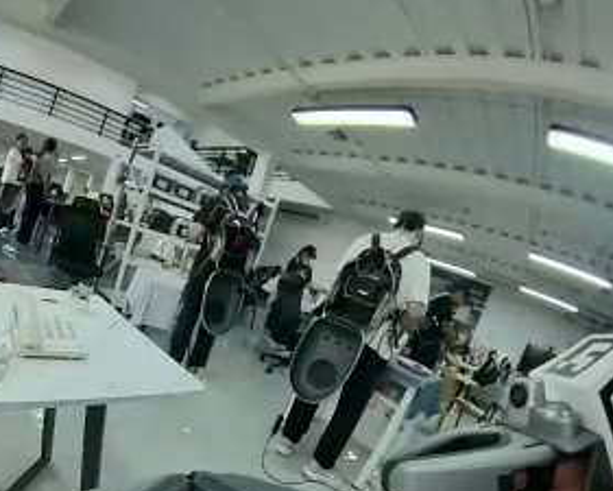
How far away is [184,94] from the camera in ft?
13.14

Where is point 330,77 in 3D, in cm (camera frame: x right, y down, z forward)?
(26.5, -147.8, 298.2)

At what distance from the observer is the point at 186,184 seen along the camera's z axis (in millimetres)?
3701

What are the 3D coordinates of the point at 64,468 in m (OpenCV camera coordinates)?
(-0.960, 0.911, 0.896)

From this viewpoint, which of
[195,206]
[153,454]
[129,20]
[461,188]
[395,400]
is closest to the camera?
[153,454]

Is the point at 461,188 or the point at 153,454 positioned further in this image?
the point at 461,188

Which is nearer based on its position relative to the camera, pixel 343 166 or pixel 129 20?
pixel 129 20

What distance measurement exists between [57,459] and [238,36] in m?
3.46

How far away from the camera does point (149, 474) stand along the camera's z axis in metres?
1.13

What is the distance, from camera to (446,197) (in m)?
5.18

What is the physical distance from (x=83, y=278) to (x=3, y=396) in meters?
3.07

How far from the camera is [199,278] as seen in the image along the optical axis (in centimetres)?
218.8

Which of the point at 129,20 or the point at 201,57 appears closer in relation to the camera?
the point at 129,20

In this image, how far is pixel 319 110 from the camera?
3.16m

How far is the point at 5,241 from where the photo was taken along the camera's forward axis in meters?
3.28

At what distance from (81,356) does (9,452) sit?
2.988 feet

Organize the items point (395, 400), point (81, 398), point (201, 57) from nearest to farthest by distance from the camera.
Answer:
point (81, 398)
point (395, 400)
point (201, 57)

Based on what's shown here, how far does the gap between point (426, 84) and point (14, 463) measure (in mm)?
3503

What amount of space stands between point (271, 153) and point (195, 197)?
1.85 m

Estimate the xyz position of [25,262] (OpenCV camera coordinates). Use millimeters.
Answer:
(-2998, 41, 2740)

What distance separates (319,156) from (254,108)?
1457mm

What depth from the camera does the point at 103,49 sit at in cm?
291.8

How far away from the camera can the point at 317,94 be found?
3391 millimetres
